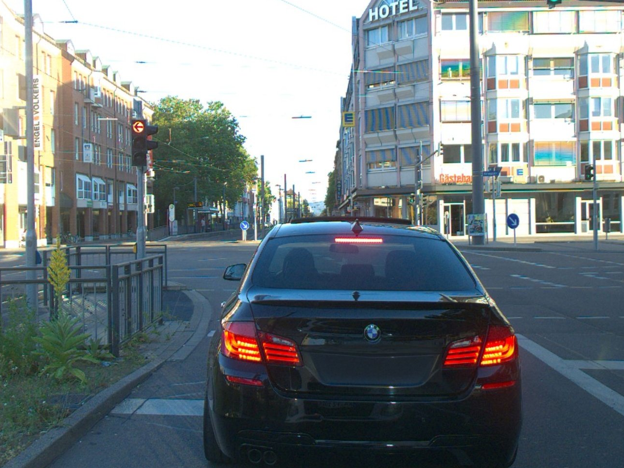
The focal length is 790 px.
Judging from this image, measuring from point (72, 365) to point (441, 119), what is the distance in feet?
172

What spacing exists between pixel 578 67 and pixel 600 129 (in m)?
4.66

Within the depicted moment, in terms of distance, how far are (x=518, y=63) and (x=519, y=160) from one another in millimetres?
6799

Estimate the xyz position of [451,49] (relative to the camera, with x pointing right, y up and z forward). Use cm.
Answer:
(1015, 1280, 5724)

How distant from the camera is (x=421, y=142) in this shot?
54535mm

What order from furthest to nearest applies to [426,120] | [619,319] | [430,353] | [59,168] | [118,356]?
[59,168], [426,120], [619,319], [118,356], [430,353]

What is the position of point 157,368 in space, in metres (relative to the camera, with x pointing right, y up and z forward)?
(-1.51, -1.24, 7.64)

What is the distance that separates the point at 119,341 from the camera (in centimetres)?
833

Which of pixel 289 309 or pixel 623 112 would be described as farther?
pixel 623 112

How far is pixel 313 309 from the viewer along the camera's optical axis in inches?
157

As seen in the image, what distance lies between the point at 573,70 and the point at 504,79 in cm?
530

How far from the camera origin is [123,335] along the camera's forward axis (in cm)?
840

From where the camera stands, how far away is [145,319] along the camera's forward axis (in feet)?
31.5

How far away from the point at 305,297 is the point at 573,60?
58616 millimetres

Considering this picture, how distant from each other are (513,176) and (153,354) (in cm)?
5167

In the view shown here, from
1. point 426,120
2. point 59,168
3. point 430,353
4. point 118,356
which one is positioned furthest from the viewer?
point 59,168

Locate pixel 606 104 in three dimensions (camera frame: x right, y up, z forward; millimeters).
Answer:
(21501, 9018, 57870)

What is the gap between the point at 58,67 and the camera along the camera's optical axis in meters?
73.5

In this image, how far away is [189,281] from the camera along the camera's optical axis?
19.1 metres

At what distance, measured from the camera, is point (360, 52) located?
61.8m

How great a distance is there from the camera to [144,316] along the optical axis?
9.57m

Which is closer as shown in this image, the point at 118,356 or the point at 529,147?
the point at 118,356

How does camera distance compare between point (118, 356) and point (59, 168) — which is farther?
point (59, 168)
